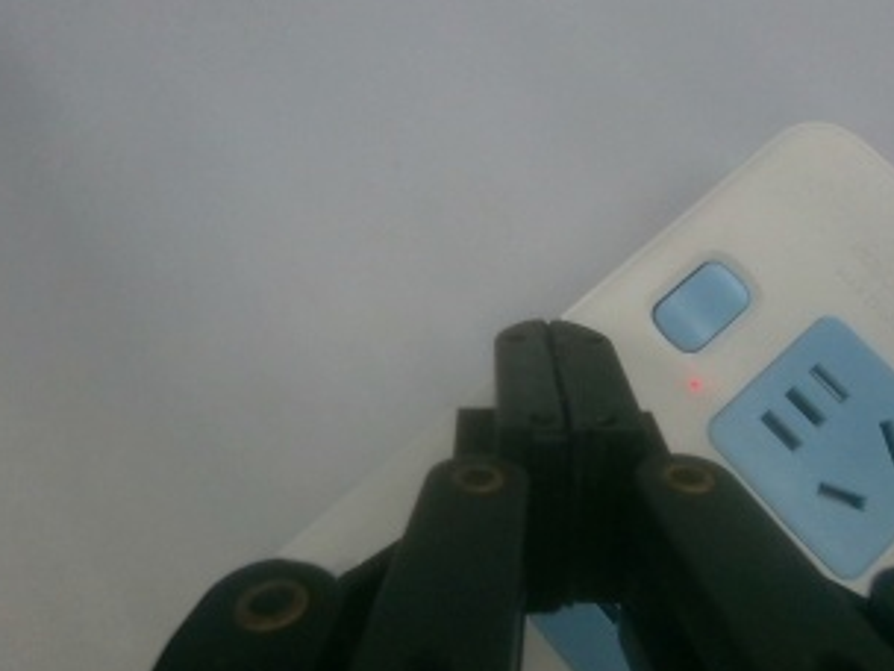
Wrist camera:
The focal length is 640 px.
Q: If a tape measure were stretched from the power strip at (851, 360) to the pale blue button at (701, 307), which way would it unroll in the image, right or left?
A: left
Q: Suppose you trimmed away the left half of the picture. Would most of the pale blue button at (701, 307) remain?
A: yes
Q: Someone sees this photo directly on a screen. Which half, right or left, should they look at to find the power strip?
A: right
